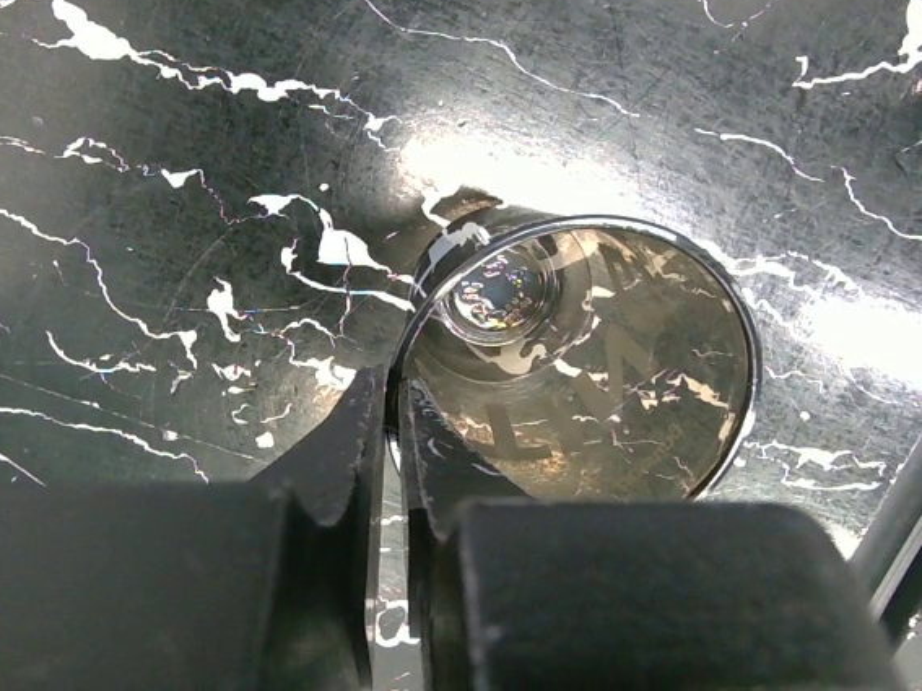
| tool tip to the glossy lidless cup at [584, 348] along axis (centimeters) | 5.3 |
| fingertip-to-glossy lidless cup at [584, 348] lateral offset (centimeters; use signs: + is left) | -6.6 |
